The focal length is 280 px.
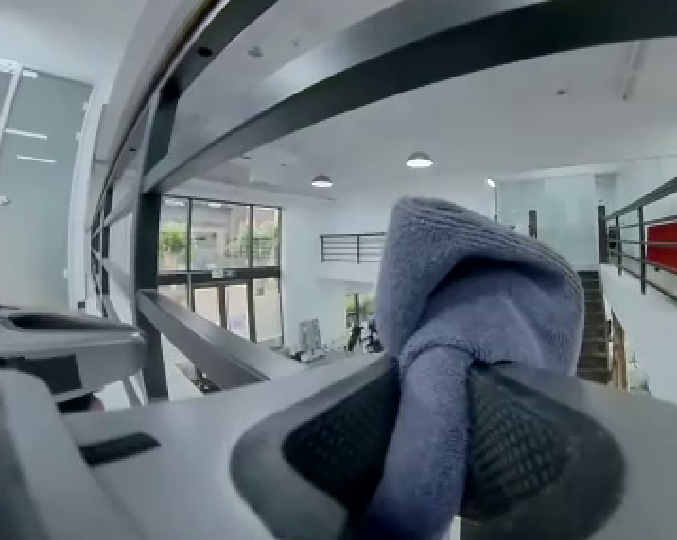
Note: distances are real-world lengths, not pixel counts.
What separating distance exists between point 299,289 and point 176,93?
8.726 m

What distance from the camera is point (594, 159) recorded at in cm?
384.5

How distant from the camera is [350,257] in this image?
8.618 meters

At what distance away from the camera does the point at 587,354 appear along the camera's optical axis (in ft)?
10.574

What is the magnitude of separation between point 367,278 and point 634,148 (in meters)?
7.288

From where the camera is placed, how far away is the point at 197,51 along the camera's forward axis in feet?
1.121

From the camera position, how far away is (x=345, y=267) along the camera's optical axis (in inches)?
344.45

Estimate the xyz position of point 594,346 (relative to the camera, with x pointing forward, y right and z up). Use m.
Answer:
(3.203, 3.699, -1.367)

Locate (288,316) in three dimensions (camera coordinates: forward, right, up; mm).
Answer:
(8889, -1497, -1374)

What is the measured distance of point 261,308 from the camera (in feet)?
27.915

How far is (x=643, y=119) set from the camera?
2894 millimetres

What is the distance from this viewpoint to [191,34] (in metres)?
0.321

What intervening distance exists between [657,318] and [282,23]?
5235 millimetres

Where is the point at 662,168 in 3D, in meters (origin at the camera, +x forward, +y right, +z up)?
(2.926, 6.025, 1.707)

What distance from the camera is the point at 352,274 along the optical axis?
8561 millimetres
